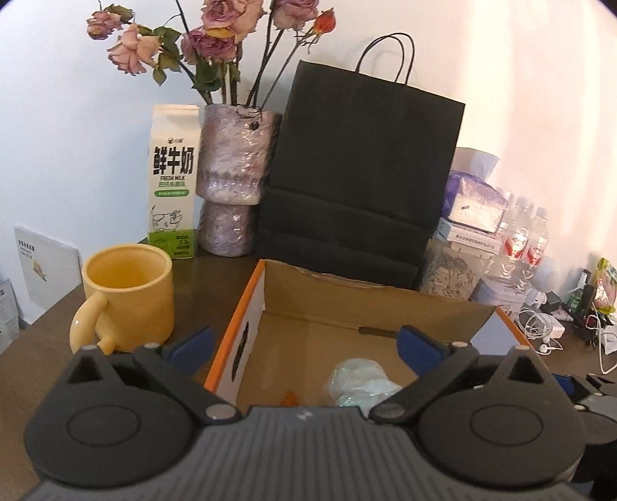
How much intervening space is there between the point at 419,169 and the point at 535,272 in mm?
397

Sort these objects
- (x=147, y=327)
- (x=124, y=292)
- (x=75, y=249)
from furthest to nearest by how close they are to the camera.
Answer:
(x=75, y=249) → (x=147, y=327) → (x=124, y=292)

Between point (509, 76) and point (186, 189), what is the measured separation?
642mm

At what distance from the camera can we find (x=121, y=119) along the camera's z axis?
48.9 cm

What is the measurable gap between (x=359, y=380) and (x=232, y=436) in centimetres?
17.5

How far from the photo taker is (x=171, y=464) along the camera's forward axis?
0.04 metres

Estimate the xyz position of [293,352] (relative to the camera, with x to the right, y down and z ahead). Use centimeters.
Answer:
(-1.4, 10.3, 29.9)

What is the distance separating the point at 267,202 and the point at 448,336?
1.080 ft

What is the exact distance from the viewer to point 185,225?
40.8cm

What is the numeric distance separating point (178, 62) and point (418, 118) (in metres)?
0.35

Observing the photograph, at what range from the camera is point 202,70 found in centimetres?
33.9

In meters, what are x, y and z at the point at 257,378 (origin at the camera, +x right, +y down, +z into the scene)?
(-0.047, 0.116, 0.256)

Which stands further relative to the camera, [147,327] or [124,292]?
[147,327]

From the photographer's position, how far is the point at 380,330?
356 mm

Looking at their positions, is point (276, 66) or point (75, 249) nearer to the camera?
point (276, 66)

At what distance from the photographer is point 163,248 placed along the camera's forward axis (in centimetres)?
40.3

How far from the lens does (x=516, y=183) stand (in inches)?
18.46

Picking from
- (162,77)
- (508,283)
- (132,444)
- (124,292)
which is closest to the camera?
(132,444)

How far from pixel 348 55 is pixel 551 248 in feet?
2.06

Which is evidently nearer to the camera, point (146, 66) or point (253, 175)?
point (253, 175)

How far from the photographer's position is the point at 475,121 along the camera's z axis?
1.433 ft

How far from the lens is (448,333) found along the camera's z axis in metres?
0.36

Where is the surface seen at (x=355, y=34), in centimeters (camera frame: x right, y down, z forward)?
(8.9, -40.2, 39.8)
